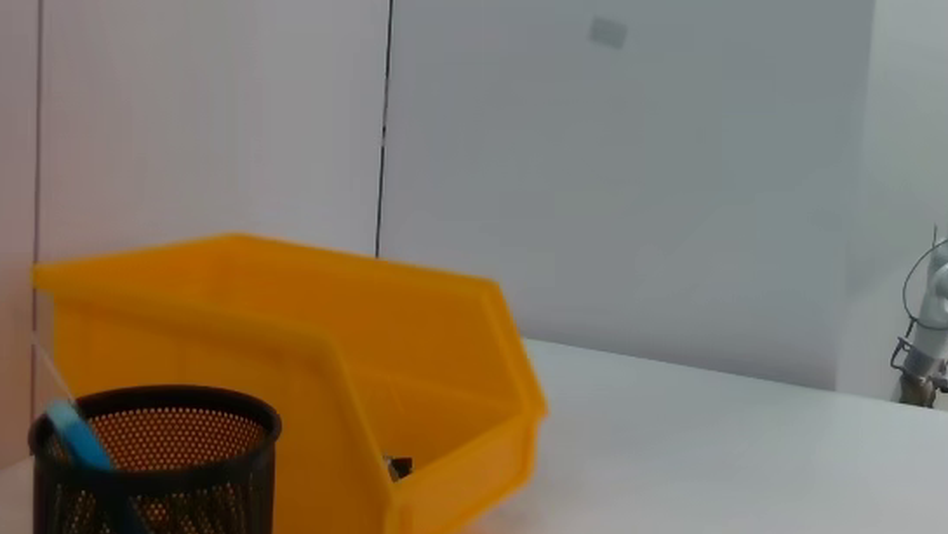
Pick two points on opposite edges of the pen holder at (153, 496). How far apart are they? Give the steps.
True size ≈ 7.7 cm
Opposite edges: (33, 482), (275, 482)
Apparent size = 275 - 33 = 242 px
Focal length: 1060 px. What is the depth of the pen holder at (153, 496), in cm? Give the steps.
Distance = focal length × true size / apparent size = 1060 × 7.7 / 242 = 33.7 cm
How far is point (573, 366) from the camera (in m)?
0.834
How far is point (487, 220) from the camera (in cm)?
91.8
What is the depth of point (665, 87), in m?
0.857
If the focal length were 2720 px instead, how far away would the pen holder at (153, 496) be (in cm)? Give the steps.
Distance = focal length × true size / apparent size = 2720 × 7.7 / 242 = 86.5 cm
